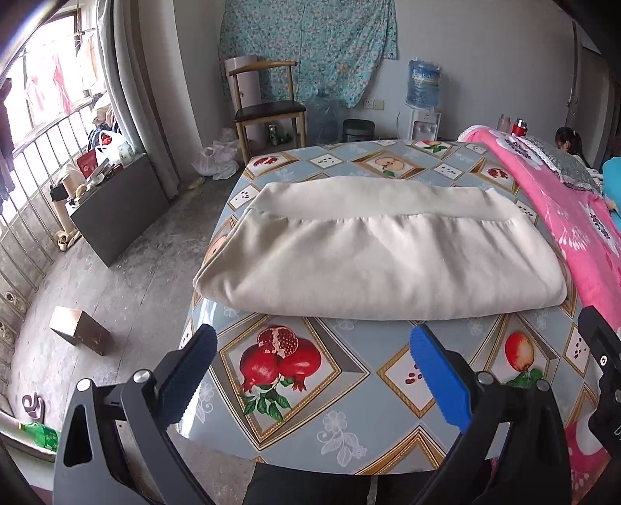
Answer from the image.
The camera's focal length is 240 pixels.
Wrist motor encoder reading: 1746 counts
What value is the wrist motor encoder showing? The wrist motor encoder reads 1746 counts.
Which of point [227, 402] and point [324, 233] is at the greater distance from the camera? point [324, 233]
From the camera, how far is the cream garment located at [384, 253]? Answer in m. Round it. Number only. 0.28
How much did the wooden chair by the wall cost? Can't tell from the photo.
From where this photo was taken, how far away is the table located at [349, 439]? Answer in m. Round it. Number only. 0.17
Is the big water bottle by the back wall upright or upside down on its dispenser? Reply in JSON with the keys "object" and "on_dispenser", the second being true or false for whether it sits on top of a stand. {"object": "water bottle", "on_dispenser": true}
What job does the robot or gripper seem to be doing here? Folding a garment.
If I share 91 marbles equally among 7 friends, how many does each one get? Each friend gets 13 marbles.
